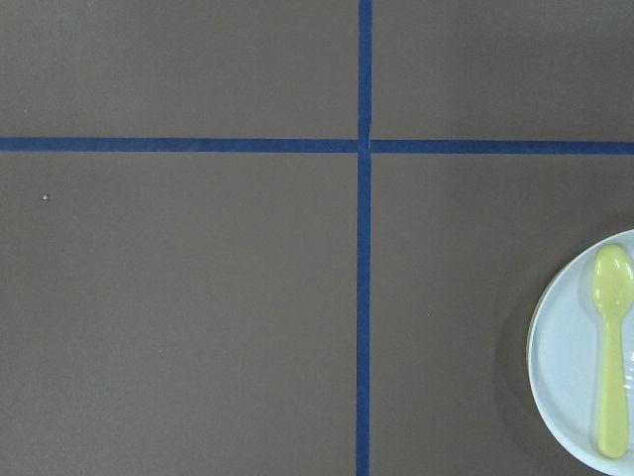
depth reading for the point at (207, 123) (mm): 341
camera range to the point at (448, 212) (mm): 347
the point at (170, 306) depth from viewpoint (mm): 348
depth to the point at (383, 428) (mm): 354
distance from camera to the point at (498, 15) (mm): 340
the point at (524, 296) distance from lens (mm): 352
